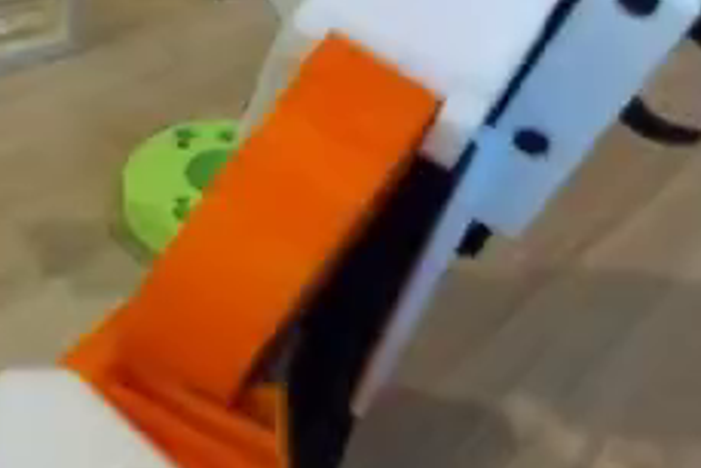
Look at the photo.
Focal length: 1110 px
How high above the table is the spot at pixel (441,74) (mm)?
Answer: about 204 millimetres
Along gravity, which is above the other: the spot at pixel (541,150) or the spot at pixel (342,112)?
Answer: the spot at pixel (342,112)
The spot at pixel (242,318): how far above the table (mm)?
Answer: about 186 millimetres
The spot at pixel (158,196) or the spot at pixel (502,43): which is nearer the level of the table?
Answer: the spot at pixel (158,196)
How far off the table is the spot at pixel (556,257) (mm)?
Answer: about 0 millimetres
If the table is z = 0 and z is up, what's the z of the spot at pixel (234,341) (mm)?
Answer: about 183 millimetres
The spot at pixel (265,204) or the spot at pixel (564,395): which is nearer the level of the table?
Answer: the spot at pixel (564,395)
